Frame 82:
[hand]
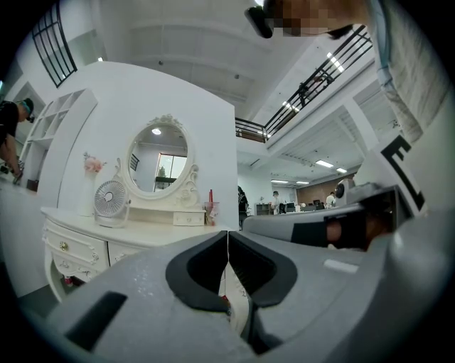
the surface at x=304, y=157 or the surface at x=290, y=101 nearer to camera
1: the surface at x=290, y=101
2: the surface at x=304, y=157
1: the surface at x=290, y=101
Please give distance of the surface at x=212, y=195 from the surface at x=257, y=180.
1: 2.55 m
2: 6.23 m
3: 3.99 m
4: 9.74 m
3: 3.99 m
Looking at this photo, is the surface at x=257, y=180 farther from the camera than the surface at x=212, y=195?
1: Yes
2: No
1: Yes
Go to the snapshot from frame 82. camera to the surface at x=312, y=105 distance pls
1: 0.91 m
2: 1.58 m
2: 1.58 m
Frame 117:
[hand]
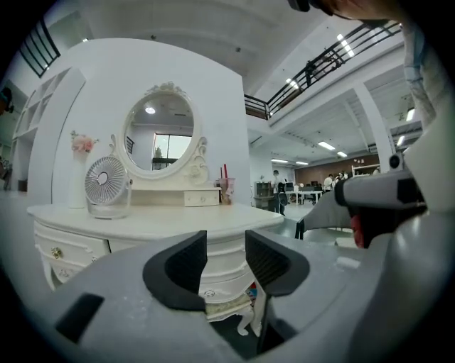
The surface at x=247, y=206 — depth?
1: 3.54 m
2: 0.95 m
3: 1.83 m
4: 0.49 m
4: 0.49 m
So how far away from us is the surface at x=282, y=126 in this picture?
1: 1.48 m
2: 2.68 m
2: 2.68 m
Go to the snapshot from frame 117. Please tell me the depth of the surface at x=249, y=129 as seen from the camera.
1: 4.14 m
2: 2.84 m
2: 2.84 m
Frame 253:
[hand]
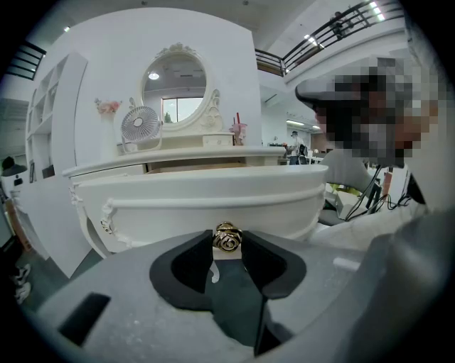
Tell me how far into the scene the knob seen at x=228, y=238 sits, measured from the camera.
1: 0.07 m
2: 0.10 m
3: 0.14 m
2: 0.10 m
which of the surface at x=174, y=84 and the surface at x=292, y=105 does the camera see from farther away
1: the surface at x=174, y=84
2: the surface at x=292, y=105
2: the surface at x=292, y=105
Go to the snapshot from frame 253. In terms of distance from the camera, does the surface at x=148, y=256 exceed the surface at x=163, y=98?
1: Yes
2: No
2: No
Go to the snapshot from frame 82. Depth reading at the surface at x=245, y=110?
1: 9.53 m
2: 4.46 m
2: 4.46 m
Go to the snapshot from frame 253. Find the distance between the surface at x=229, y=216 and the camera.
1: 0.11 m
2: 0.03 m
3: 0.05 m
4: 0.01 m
1: 0.11 m
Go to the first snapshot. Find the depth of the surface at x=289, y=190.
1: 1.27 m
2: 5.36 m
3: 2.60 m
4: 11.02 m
2: 5.36 m
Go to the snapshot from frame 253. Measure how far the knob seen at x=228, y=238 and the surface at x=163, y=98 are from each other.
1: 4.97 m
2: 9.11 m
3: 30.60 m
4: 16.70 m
1: 4.97 m
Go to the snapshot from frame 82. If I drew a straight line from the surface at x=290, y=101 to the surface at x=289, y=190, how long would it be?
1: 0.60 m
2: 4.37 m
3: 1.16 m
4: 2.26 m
2: 4.37 m
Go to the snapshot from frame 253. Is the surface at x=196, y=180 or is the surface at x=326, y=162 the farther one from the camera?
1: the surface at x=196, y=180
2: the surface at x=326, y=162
2: the surface at x=326, y=162
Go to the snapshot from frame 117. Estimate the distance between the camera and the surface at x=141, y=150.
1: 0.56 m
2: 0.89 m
1: 0.56 m
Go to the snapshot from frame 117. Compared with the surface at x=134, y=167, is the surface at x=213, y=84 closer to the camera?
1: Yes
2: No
2: No
